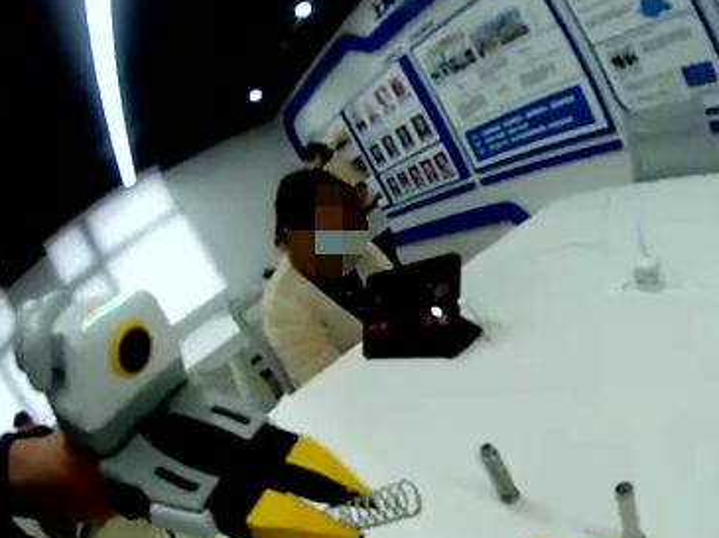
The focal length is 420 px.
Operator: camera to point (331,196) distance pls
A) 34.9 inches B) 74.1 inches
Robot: A)
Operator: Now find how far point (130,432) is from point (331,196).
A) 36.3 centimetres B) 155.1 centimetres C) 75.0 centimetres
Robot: C)
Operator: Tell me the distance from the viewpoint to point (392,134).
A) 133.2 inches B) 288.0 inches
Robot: A)
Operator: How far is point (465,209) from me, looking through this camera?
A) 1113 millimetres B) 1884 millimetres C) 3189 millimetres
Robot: C)
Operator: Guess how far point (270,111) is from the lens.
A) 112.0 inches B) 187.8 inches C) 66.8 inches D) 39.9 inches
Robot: B)
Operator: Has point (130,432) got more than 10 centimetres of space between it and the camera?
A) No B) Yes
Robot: B)
